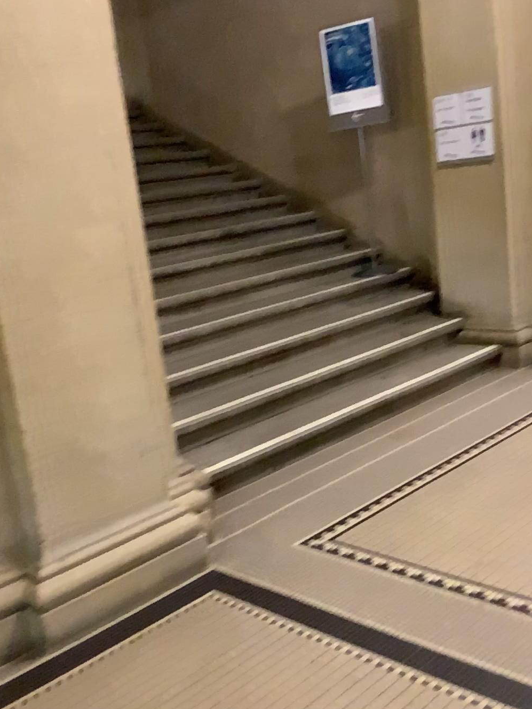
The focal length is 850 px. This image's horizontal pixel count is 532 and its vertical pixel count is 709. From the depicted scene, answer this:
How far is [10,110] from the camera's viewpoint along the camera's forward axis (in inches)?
106

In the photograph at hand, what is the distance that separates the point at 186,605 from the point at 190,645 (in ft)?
0.84

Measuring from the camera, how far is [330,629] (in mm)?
2734

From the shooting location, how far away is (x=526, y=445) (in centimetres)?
420

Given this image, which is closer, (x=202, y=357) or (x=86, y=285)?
(x=86, y=285)

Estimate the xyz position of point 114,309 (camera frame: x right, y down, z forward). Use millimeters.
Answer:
(-537, -158, 3020)

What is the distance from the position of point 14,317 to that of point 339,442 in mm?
2246

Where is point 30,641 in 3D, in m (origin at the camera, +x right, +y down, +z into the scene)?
(-0.78, 0.96, 2.83)

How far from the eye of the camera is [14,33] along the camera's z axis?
2.69m

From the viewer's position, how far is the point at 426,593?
290 cm

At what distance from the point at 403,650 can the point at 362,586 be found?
0.44 m

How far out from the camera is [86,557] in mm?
2955

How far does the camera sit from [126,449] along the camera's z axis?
312 centimetres

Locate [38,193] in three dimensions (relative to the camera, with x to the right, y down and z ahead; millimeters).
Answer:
(-742, -525, 2777)

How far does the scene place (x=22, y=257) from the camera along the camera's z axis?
2.76 metres

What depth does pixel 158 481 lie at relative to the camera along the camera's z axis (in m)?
3.26

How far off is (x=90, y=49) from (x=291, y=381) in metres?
2.42

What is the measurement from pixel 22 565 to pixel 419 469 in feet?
6.43

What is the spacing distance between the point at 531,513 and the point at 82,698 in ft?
6.14
